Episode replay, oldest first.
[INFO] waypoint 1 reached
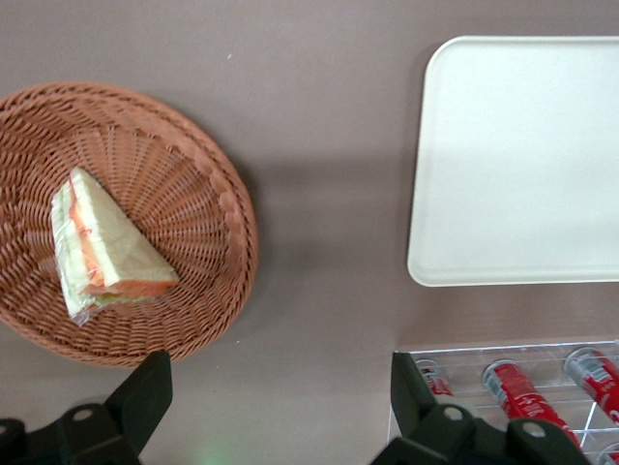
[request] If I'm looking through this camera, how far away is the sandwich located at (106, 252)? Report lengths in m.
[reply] 0.32
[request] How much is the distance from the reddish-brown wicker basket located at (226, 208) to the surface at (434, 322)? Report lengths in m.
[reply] 0.30
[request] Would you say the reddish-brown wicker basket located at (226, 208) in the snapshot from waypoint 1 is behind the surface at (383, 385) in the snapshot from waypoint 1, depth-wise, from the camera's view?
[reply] no
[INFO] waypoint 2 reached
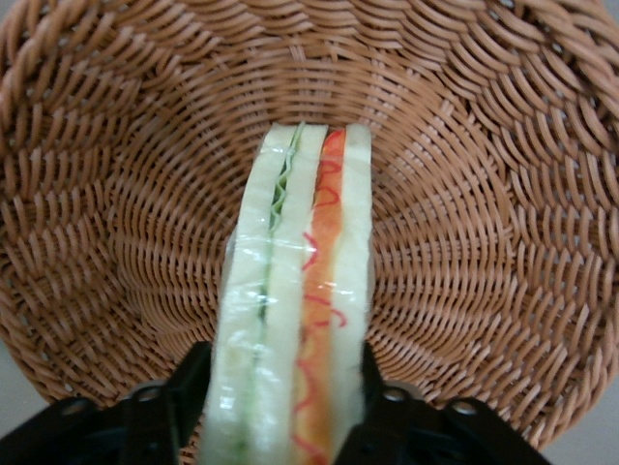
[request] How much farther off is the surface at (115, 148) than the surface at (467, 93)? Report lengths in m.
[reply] 0.03
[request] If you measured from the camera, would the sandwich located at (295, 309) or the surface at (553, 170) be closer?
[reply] sandwich located at (295, 309)
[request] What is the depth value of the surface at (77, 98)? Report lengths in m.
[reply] 0.16
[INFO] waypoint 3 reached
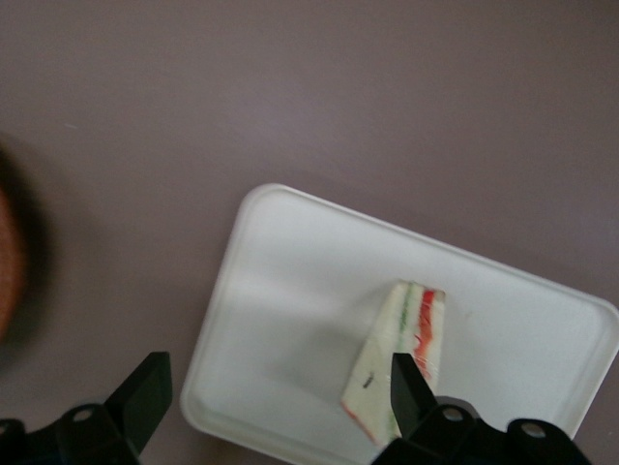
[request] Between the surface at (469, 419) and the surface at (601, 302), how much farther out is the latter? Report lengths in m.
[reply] 0.24
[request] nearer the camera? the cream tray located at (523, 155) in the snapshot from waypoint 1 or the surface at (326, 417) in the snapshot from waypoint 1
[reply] cream tray located at (523, 155) in the snapshot from waypoint 1
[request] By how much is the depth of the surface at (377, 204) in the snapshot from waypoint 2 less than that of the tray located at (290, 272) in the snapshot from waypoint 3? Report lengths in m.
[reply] 0.17
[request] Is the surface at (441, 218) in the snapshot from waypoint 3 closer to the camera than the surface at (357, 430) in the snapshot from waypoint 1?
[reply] yes
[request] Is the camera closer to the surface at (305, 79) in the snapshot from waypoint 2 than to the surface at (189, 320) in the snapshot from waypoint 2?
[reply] yes
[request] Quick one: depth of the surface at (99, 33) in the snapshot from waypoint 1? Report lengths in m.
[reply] 0.34
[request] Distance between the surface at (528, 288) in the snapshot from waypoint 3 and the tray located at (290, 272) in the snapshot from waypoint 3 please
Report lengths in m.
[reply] 0.22
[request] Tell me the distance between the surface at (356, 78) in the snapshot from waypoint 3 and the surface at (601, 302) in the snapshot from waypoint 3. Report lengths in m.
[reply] 0.31
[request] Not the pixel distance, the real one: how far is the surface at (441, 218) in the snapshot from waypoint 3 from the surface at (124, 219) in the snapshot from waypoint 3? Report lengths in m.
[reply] 0.31
